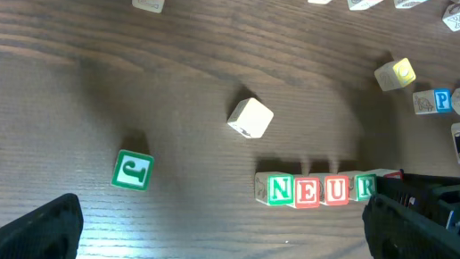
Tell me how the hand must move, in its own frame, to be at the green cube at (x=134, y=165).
73 mm to the left, 81 mm down, 131 mm forward.
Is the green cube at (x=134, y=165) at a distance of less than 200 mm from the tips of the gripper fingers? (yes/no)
Yes.
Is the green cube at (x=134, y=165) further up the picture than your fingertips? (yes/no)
Yes.
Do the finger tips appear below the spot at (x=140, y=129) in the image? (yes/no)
Yes.
